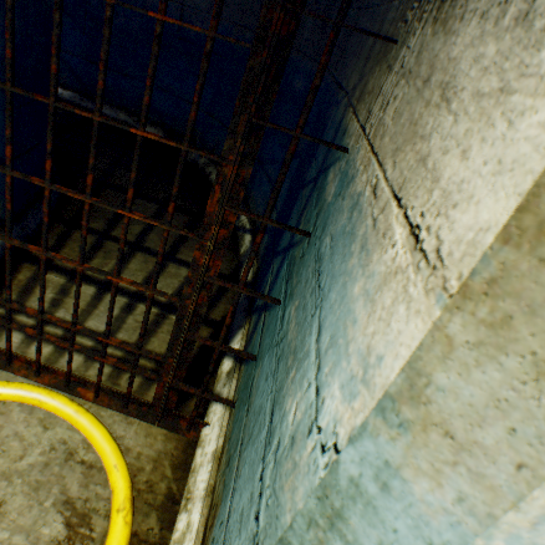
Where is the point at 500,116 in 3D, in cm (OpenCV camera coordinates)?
(24, -17, 43)

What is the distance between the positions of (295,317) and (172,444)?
1.15m

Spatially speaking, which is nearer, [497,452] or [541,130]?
[541,130]

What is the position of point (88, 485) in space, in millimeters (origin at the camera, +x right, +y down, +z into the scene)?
(-751, 853, 1648)

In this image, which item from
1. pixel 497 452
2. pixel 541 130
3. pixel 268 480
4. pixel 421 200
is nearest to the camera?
pixel 541 130

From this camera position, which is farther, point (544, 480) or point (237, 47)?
point (237, 47)

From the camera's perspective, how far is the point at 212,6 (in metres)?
3.93

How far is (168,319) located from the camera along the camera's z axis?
2.51m

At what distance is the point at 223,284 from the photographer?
57.7 inches

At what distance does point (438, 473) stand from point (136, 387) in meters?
1.87

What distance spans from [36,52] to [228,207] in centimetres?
187

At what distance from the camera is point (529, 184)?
376mm

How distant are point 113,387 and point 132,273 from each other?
0.93 m

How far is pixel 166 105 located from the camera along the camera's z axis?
15.4 ft

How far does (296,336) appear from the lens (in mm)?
1047

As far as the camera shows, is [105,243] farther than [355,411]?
Yes

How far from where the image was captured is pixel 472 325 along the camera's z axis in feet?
1.32

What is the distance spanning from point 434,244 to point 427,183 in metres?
0.11

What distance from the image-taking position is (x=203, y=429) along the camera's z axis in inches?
77.8

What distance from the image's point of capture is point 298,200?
2.05 meters

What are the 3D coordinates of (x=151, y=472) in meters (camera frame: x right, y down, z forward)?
(-0.53, 0.85, 1.78)

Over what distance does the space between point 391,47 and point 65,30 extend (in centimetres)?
523

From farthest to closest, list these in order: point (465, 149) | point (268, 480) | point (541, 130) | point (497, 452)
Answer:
point (268, 480), point (465, 149), point (497, 452), point (541, 130)
